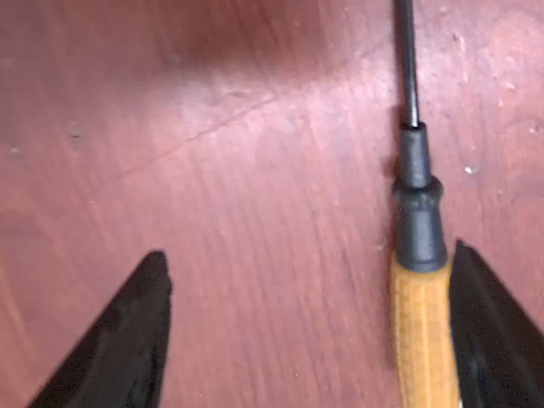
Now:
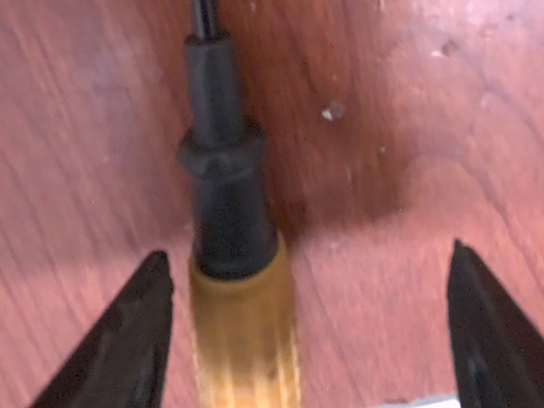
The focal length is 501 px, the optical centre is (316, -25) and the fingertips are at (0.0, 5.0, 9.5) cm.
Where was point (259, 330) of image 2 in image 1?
[440, 305]
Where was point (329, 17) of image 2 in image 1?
[471, 112]
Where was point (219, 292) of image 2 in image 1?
[417, 281]
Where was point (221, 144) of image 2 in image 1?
[422, 187]
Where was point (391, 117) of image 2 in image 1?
[505, 170]
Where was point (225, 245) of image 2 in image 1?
[422, 252]
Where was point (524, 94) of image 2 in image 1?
out of view
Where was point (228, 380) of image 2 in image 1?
[425, 338]
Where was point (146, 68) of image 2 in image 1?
[367, 143]
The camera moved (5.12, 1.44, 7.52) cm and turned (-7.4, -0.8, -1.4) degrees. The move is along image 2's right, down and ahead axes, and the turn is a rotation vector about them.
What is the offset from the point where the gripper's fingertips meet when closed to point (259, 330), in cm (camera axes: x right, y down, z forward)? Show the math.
Match in image 1: (440, 305)
Lens distortion: small
With the camera's turn undone = (440, 305) rotated by (7.4, 0.8, 1.4) degrees = (431, 223)
Parallax in x = 431 - 259 = 172 px
Pixels from centre = 431 - 316 = 115 px
Depth = (focal length × move right - pixels from centre × move ahead) / parallax = (501 × 5.12 - 115 × 7.52) / 172 = (2565.12 - 864.8) / 172 = 1700.32 / 172 = 9.9 cm
Right of the camera ≈ -1.1 cm
Down from the camera ≈ 6.5 cm
Offset = (right, down, depth) - fingertips = (-1.1, 6.5, 9.9) - (0.0, 5.0, 9.5) = (-1.1, 1.5, 0.4) cm
If I closed now, would that point be between the fingertips? maybe
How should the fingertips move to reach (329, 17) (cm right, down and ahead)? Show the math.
Match in image 1: (471, 112)
Lens distortion: small
With the camera's turn undone = (471, 112) rotated by (7.4, 0.8, 1.4) degrees = (472, 49)
Parallax in x = 472 - 329 = 143 px
Pixels from centre = 472 - 316 = 156 px
Depth = (focal length × move right - pixels from centre × move ahead) / parallax = (501 × 5.12 - 156 × 7.52) / 143 = (2565.12 - 1173.12) / 143 = 1392 / 143 = 9.7 cm
Right of the camera = (x - centre x) × depth / focal length = (329 - 316) × 9.7 / 501 = 0.3 cm
Down from the camera = (y - centre y) × depth / focal length = (17 - (-25)) × 9.7 / 501 = 0.8 cm
Offset = (right, down, depth) - fingertips = (0.3, 0.8, 9.7) - (0.0, 5.0, 9.5) = (0.3, -4.2, 0.2) cm
If I closed now, would that point be between the fingertips? no
